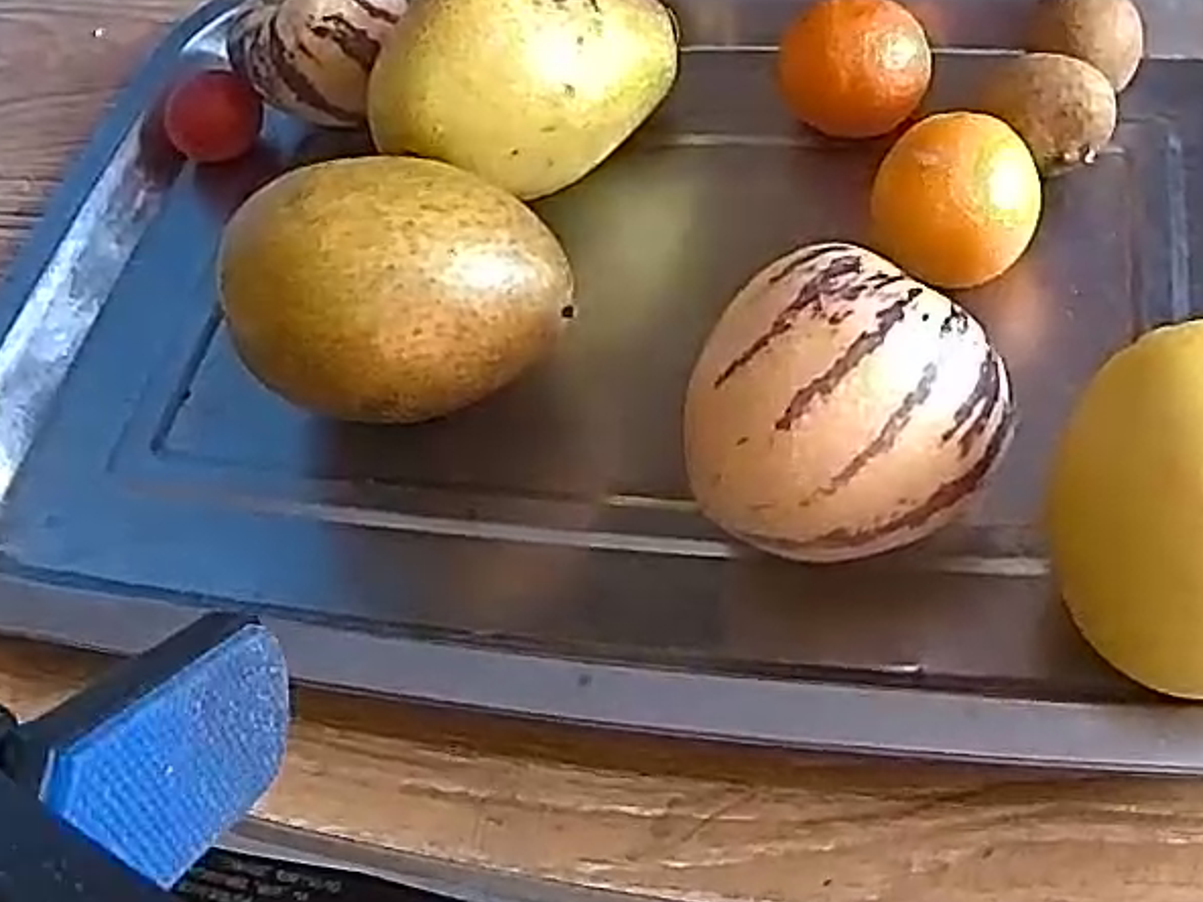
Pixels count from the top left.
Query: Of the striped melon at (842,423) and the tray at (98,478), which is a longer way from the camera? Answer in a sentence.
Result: Seen from the camera, of the striped melon at (842,423) and the tray at (98,478) the further one is the tray.
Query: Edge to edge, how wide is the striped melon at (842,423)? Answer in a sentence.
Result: To fit around the striped melon at (842,423), the fingers should spread 1.9 in.
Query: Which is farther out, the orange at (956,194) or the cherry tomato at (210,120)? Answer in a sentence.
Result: Of the orange at (956,194) and the cherry tomato at (210,120), the one farther from the camera is the cherry tomato.
